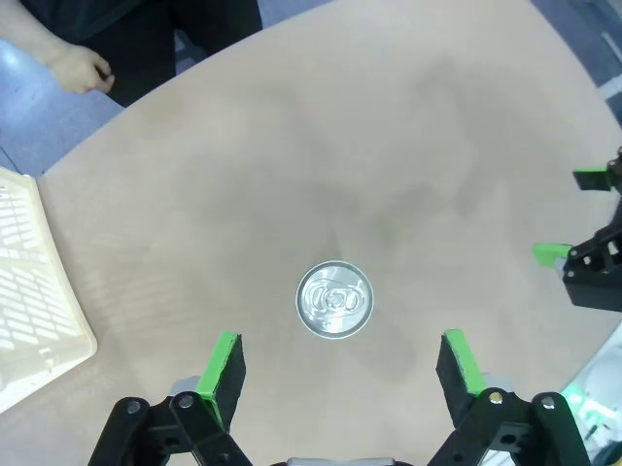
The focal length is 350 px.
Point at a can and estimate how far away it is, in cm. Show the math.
Pixel: (333, 293)
Endpoints: (334, 260), (334, 338)
Apparent size = 338 - 260 = 78 px
True size: about 5.2 cm
Distance from the camera = focal length * true size / apparent size = 350 * 5.2 / 78 = 23.3 cm
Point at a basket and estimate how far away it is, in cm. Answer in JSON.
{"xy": [46, 335], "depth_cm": 26.4}
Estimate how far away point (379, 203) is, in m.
0.369
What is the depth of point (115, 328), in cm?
34.6
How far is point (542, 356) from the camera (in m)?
0.356
